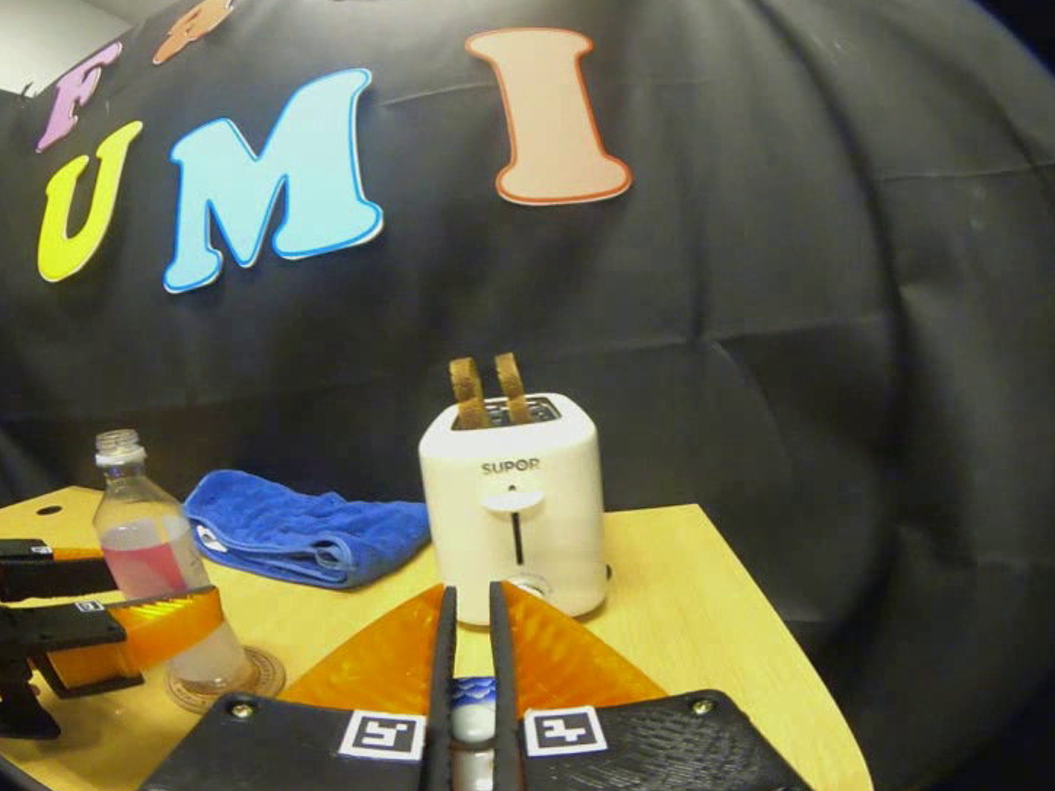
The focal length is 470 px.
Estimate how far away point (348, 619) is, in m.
0.322
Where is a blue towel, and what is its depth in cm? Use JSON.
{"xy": [325, 541], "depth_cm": 39.1}
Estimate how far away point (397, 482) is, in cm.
54.9
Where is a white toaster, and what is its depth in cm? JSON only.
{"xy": [506, 472], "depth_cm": 27.8}
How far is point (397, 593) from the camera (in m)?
0.367
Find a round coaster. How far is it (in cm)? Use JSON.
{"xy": [267, 669], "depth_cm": 23.9}
